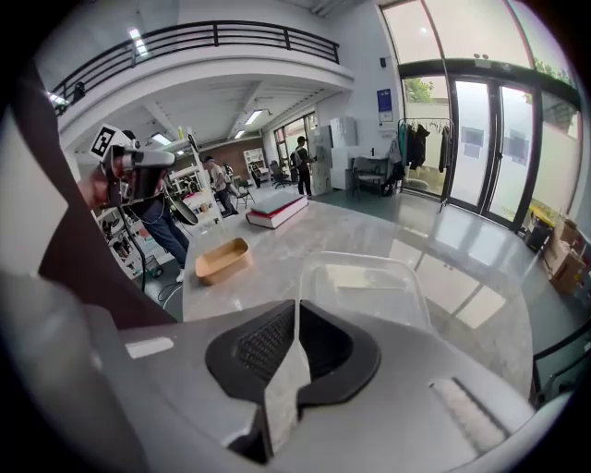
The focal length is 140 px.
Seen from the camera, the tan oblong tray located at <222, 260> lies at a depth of 41.1 centimetres.
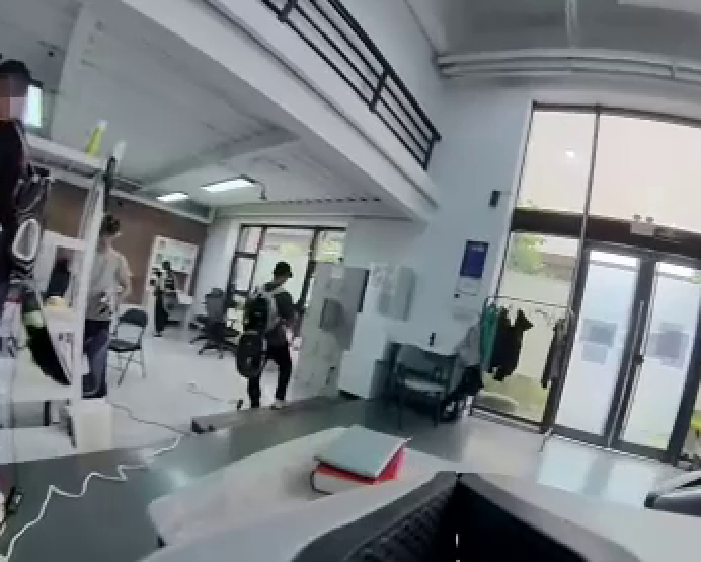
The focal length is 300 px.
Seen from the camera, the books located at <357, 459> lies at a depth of 62.2 centimetres.
